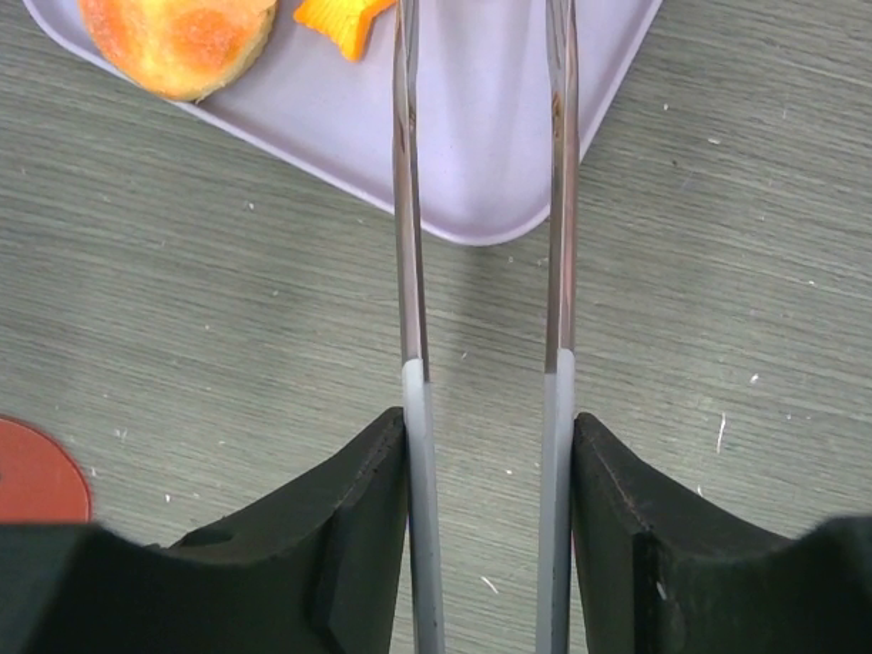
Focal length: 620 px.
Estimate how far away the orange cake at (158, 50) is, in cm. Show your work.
Actual size ≈ 5.2 cm
Edge pixels: (100, 50), (260, 50)
Size in the image = 260 − 100 = 160 px
Depth = focal length × actual size / size in the image = 620 × 5.2 / 160 = 20.1 cm
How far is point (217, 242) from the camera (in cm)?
24.6
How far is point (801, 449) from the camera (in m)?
0.24
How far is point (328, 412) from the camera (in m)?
0.25
